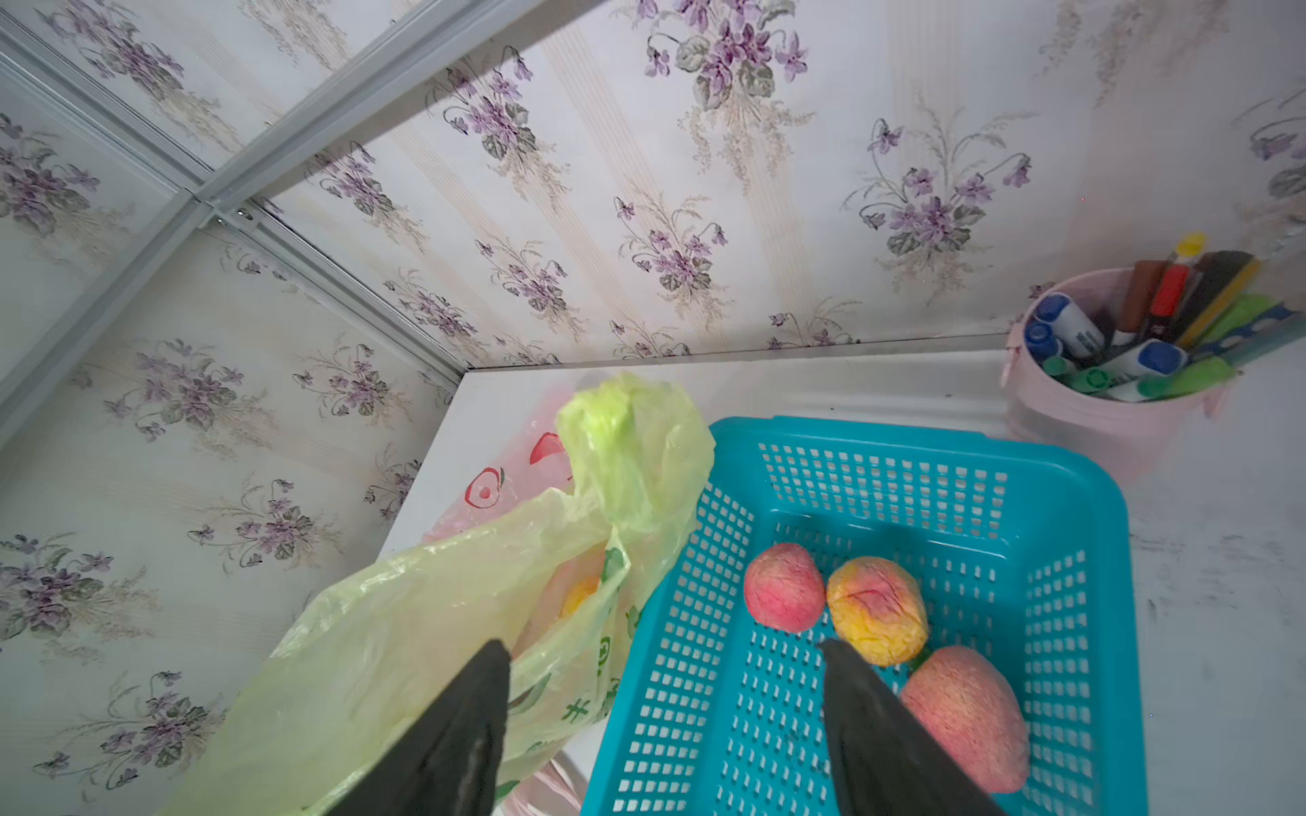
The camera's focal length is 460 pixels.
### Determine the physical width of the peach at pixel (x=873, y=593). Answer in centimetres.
about 6.0 centimetres

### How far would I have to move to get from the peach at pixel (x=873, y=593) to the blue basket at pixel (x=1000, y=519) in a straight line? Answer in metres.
about 0.103 metres

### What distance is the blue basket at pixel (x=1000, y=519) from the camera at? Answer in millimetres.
about 321 millimetres

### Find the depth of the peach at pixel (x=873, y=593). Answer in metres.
about 0.315 metres

